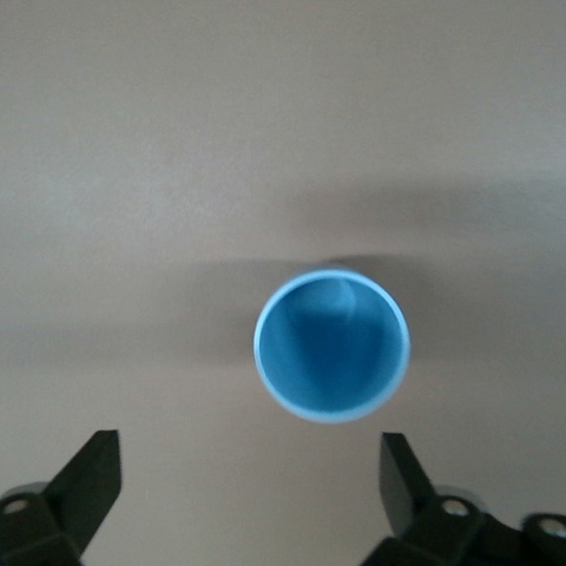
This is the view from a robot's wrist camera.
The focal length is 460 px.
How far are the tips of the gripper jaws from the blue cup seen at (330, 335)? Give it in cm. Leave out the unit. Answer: 16.6
